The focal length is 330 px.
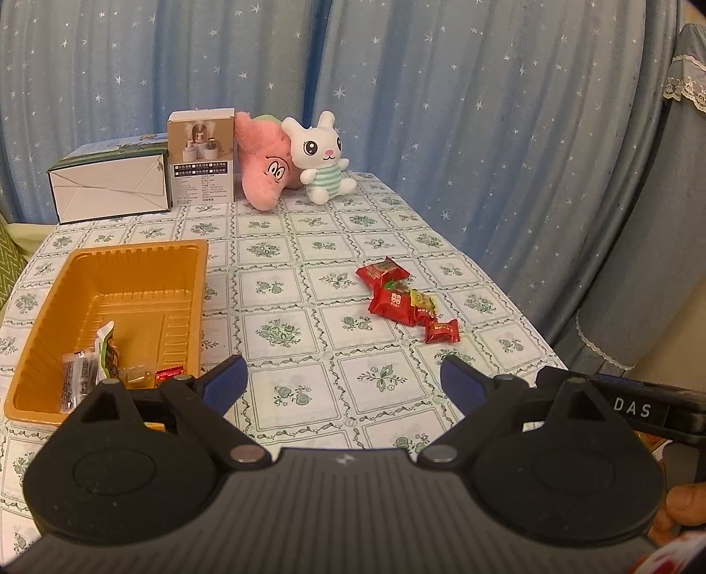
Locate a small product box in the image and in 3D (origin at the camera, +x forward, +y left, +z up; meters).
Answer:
[201,157], at (0.573, 0.281, 0.239)

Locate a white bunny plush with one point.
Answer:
(320, 155)

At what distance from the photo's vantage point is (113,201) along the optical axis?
1.744 feet

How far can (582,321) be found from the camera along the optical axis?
109.7cm

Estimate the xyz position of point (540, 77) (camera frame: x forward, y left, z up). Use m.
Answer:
(0.750, -0.613, 0.630)

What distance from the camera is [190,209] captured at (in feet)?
2.00

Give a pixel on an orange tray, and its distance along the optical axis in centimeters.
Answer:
[133,283], 39.6 centimeters

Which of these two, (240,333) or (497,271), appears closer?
(240,333)

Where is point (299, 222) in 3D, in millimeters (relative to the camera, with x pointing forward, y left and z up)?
(607, 84, 106)

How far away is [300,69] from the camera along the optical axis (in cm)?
69.1

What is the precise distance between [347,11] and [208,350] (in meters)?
0.80

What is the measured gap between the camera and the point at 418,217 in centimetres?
69.4

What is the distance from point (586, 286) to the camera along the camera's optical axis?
1.11 metres

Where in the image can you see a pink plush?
(265, 170)

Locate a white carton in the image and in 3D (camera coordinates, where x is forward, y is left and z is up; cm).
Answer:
[110, 190], at (51.8, 46.5, 17.7)

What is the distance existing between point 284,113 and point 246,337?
0.62 metres

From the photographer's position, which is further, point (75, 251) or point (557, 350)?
point (557, 350)

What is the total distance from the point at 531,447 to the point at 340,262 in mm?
474

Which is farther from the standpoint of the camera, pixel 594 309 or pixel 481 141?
pixel 594 309

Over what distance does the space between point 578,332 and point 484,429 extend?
139.2 cm

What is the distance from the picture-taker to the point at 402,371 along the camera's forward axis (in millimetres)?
371

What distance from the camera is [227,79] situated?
2.433 feet
